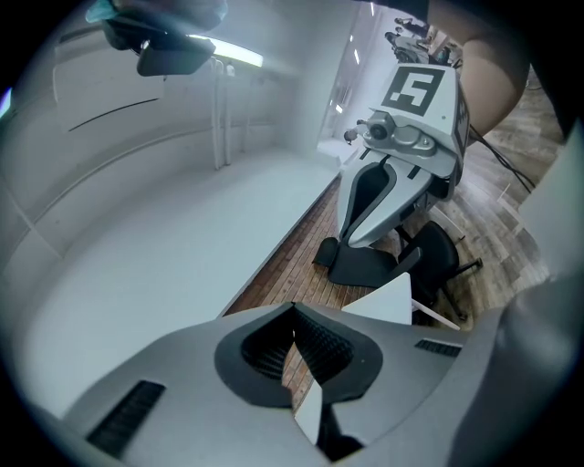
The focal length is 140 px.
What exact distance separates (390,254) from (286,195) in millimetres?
1226

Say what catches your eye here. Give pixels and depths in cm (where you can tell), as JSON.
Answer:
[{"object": "white wall", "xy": [164, 227], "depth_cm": 90.1}, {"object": "black office chair", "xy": [430, 261]}]

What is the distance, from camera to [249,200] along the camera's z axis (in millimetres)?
1340

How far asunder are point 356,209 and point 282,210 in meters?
1.235

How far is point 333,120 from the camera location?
11.618 feet

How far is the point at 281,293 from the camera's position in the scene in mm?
945

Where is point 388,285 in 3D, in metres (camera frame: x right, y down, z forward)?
(0.491, 0.259, 0.594)

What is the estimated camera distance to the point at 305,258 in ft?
3.912

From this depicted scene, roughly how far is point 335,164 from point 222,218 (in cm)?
242.8

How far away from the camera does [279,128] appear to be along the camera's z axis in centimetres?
263.0

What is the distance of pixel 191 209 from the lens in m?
1.092

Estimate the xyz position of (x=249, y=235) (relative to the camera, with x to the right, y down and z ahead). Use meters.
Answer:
(-0.331, 0.004, 1.053)

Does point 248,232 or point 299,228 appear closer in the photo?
point 248,232

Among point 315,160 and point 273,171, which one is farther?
point 315,160

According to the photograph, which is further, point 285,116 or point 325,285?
point 285,116

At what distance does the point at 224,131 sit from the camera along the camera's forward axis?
1.558 metres

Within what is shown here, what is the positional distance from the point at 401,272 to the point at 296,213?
1014mm

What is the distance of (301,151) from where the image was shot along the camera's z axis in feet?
9.051
